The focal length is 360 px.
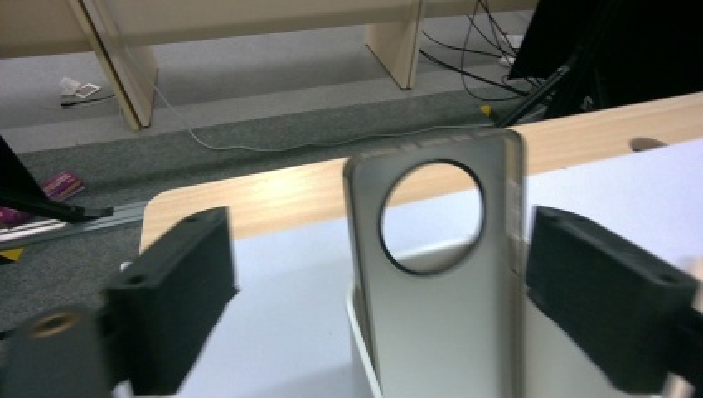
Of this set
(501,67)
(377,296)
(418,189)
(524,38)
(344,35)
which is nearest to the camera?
(377,296)

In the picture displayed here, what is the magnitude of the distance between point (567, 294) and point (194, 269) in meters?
0.08

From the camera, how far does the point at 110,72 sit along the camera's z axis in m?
1.32

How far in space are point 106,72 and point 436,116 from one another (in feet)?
4.30

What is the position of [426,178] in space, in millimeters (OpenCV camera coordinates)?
(77, -22, 369)

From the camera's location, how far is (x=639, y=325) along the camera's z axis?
6.4 centimetres

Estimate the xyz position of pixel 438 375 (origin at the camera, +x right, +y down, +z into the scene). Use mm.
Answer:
(43, 86, 175)

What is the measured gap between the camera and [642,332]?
0.210 feet

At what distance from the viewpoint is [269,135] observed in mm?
1491

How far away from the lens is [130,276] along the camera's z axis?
0.213ft

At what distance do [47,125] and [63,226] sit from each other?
645 millimetres

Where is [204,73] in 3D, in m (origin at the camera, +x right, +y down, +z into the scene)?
(-0.750, -0.643, 1.834)

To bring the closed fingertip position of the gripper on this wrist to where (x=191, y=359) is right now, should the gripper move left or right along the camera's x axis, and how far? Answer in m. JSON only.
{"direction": "left", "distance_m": 0.043}

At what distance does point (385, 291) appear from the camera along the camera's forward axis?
0.506 ft

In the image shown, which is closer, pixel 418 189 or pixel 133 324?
pixel 133 324

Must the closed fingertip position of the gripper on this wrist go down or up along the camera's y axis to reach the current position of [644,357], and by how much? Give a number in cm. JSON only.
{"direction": "down", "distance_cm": 2.1}

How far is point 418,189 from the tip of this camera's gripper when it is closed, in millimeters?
249

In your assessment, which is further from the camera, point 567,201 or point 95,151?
point 95,151

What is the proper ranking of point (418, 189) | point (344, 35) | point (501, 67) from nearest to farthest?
point (418, 189) < point (501, 67) < point (344, 35)

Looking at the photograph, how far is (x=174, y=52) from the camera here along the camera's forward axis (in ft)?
6.51

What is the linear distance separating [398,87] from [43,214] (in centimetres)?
147.9

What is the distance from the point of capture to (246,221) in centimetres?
33.3

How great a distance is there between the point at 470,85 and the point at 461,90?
73 millimetres

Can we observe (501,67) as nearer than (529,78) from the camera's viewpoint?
No

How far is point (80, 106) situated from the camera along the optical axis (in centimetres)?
161.7

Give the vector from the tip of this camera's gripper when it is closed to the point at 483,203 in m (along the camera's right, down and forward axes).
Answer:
(0.050, -0.006, 0.049)

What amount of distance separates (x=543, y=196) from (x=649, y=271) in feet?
0.96
